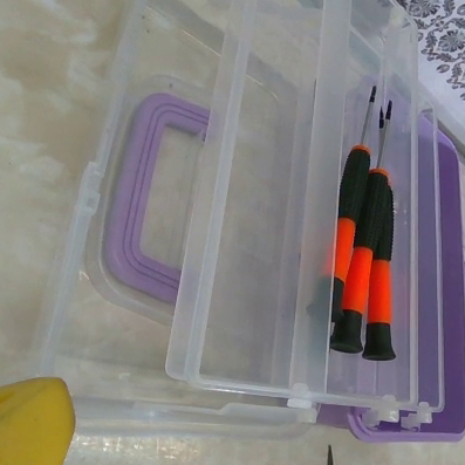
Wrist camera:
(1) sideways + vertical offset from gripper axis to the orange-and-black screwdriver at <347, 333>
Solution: Right 2.0 cm; down 5.4 cm.
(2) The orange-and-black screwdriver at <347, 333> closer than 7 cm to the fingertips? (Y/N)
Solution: N.
